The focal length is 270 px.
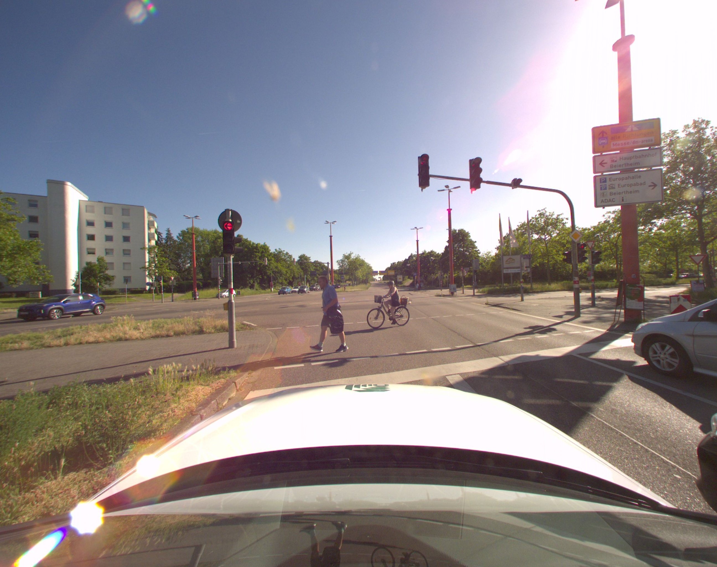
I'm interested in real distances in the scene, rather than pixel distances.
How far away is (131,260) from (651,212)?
8009 cm

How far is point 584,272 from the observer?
7394 cm

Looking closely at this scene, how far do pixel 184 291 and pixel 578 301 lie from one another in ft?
220

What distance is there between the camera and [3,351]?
7.52 m

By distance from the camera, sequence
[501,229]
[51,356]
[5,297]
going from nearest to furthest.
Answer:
[51,356], [501,229], [5,297]

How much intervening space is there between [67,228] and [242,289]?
31116 mm

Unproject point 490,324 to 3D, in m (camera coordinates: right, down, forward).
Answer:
(4.68, 1.54, 9.89)

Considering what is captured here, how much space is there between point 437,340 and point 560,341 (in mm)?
3046

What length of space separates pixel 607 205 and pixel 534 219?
104 feet

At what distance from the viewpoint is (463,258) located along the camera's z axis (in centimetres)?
6543

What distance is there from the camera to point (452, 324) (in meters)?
9.89

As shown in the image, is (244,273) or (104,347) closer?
(104,347)

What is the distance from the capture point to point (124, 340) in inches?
332

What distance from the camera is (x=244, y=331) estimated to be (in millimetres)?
9178

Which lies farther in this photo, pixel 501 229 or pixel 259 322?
pixel 501 229

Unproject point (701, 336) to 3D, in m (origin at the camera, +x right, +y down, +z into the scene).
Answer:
(4.86, 0.77, 3.85)

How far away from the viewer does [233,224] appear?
6716 mm

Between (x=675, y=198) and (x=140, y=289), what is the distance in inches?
3289

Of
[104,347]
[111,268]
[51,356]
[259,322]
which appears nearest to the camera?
[51,356]

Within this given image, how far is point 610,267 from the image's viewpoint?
7612cm

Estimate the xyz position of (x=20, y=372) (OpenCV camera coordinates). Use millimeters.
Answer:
(-6824, 1770, 5335)

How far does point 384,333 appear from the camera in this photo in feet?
27.3

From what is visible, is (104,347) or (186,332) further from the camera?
(186,332)
